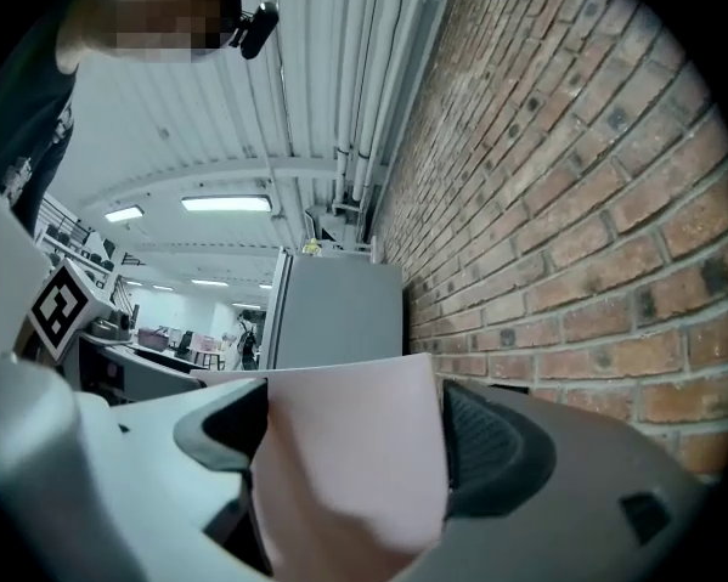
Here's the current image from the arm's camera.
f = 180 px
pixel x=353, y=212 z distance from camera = 2.00 m
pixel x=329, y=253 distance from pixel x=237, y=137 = 1.53 m
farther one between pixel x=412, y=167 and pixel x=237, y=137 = Pixel x=237, y=137
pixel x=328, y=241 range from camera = 2.04 m
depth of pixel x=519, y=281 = 0.30 m
